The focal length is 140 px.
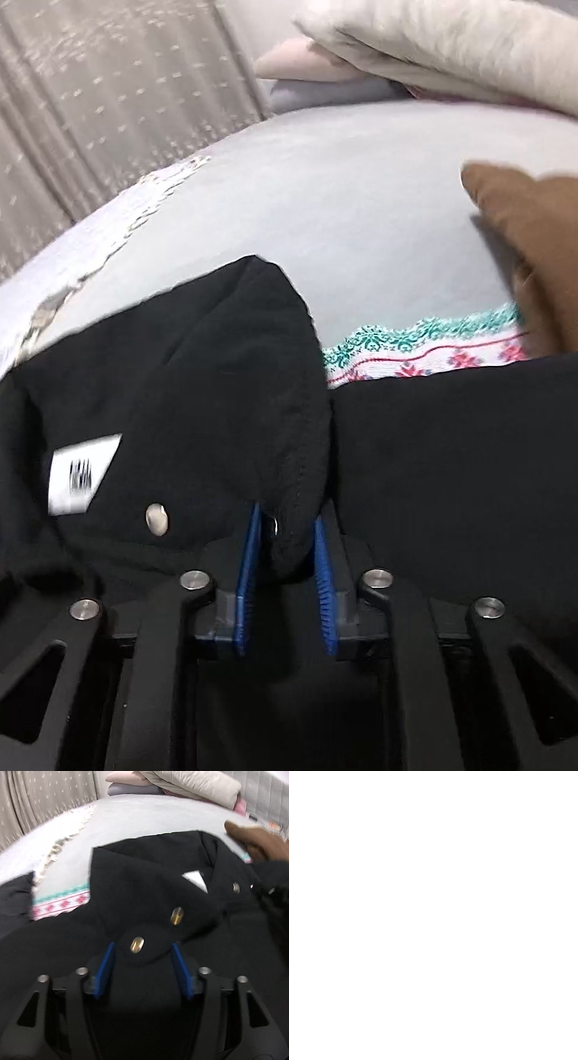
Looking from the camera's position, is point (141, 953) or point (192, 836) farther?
point (192, 836)

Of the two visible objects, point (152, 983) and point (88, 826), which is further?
point (88, 826)

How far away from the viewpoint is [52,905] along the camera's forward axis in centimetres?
18.4

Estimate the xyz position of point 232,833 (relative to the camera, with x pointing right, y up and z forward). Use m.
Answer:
(0.235, 0.219, 0.262)

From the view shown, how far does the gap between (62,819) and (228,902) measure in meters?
0.917

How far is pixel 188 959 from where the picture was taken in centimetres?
8.5

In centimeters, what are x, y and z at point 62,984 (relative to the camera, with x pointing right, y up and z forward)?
(-4.8, -4.0, 6.2)

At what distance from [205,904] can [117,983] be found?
10.0 centimetres

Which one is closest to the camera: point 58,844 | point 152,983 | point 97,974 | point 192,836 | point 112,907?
point 97,974

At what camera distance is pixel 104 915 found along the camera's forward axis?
123 mm

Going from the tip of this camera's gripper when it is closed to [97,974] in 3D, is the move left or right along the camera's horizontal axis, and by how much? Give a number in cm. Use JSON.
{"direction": "left", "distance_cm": 2.7}

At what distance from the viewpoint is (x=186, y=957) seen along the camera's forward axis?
0.088 metres

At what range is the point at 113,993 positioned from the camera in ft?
0.293

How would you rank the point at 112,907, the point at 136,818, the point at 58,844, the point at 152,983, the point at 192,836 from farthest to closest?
the point at 136,818
the point at 58,844
the point at 192,836
the point at 112,907
the point at 152,983

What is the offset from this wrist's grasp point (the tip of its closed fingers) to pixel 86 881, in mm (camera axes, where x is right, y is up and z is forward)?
(-99, 91, 82)

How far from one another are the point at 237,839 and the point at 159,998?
38.7cm

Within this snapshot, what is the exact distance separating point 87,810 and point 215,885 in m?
0.840

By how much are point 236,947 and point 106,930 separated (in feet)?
0.420

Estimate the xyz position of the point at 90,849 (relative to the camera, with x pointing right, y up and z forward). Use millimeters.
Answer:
(-127, 155, 276)

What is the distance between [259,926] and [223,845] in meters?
0.139

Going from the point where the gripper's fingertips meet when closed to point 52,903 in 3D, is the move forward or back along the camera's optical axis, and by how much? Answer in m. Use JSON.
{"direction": "forward", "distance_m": 0.055}

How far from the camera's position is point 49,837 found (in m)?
0.371

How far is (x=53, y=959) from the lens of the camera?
0.351ft

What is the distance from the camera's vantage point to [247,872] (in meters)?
0.150

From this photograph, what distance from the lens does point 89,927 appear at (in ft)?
0.404

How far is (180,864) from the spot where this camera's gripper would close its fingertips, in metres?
0.118

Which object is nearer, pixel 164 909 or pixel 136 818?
pixel 164 909
